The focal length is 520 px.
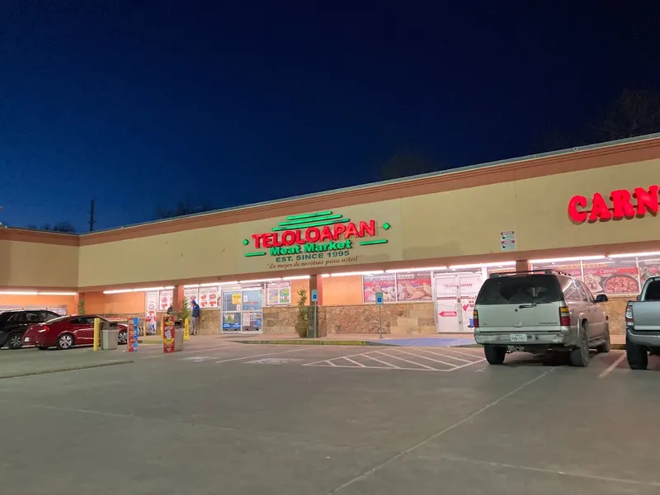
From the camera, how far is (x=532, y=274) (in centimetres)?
1227

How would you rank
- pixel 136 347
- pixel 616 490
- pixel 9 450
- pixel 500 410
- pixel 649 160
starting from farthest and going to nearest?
pixel 136 347 > pixel 649 160 > pixel 500 410 > pixel 9 450 > pixel 616 490

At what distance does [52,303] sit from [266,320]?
622 inches

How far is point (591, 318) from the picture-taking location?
1259 centimetres

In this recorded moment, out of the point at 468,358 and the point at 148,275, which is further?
the point at 148,275

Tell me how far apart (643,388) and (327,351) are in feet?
34.5

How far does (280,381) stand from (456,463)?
6135 millimetres

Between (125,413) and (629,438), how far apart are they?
21.6 ft

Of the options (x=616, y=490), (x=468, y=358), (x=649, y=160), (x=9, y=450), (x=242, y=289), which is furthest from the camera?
(x=242, y=289)

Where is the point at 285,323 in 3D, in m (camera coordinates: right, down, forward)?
(-2.20, 3.80, 26.03)

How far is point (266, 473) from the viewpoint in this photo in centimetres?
477

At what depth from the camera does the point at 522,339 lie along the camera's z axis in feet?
37.1

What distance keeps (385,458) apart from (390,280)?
18.6m

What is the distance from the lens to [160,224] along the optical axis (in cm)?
2902

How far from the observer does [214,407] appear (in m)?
7.97

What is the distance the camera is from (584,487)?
165 inches

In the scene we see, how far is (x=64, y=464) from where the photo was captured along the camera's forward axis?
5.21 m

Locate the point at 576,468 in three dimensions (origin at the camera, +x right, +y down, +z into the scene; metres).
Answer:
(2.19, 1.96, 4.65)

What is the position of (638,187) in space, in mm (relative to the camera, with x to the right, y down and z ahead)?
(10070, -1955, 17094)

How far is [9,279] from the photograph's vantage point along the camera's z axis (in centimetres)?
2970

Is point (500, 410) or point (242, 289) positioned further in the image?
point (242, 289)

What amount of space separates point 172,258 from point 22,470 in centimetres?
2392
